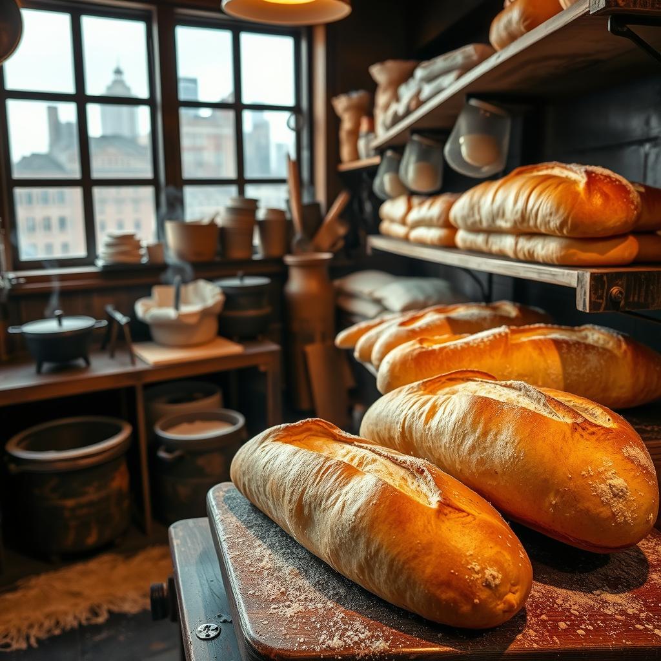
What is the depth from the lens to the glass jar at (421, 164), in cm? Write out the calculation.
Edge pixels: (420, 135), (420, 194)
Physical size parallel to the image plane: about 23.8 cm
Size in pixels = 194 - 135 = 59 px
Focal length: about 630 px
Depth = focal length * physical size / size in pixels = 630 * 23.8 / 59 = 254.1 cm
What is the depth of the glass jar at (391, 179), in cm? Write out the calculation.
Edge pixels: (389, 149), (389, 199)
Physical size parallel to the image plane: about 22.9 cm
Size in pixels = 199 - 149 = 50 px
Depth = focal length * physical size / size in pixels = 630 * 22.9 / 50 = 288.5 cm
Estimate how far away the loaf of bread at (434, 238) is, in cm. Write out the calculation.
Edge pixels: (407, 236), (455, 237)
Physical size parallel to the image plane: about 16.2 cm
Size in pixels = sqrt((455 - 407)^2 + (237 - 236)^2) = 48 px
Depth = focal length * physical size / size in pixels = 630 * 16.2 / 48 = 212.6 cm
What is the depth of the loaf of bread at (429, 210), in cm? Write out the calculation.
Edge pixels: (406, 224), (459, 195)
Physical size parallel to the image plane: about 21.0 cm
Size in pixels = sqrt((459 - 406)^2 + (224 - 195)^2) = 60 px
Depth = focal length * physical size / size in pixels = 630 * 21.0 / 60 = 220.5 cm
